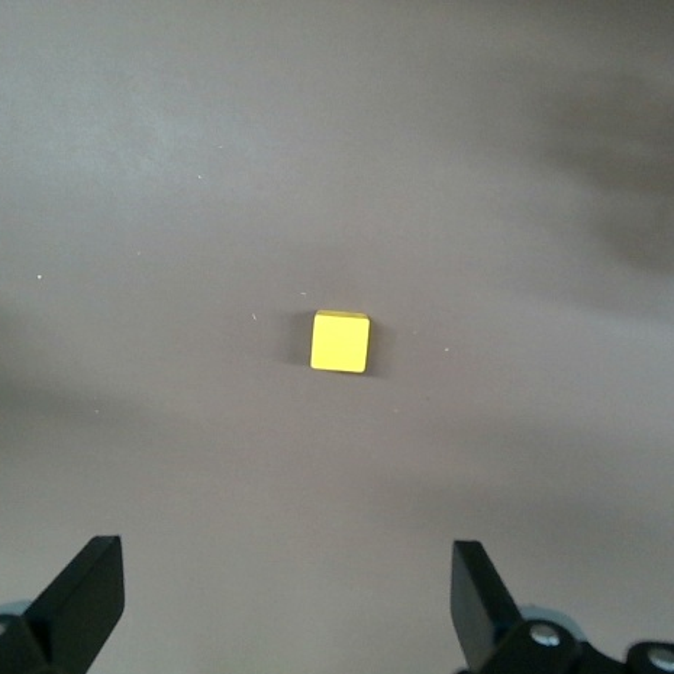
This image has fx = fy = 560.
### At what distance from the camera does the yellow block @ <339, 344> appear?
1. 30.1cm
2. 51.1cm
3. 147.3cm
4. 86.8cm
2

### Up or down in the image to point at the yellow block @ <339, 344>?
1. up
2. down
1

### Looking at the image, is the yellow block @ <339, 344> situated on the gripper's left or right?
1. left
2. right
2

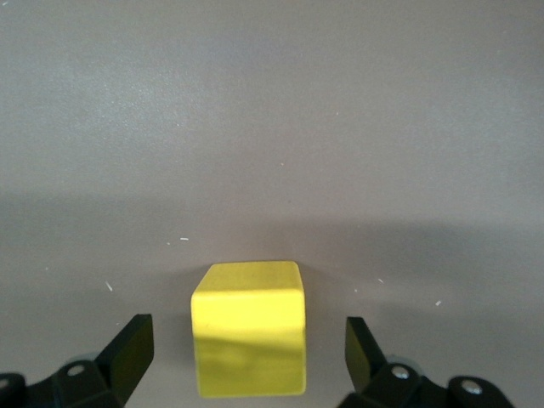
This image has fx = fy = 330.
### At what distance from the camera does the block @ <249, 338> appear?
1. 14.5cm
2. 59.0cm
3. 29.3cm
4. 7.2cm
1

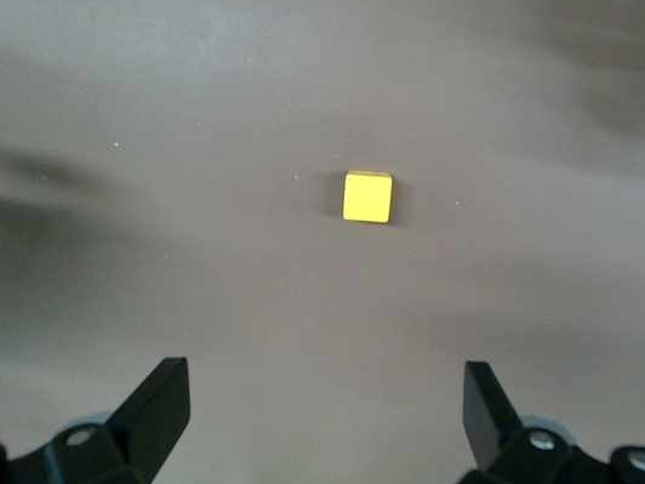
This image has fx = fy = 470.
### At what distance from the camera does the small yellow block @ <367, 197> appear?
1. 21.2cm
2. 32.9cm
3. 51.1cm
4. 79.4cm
3

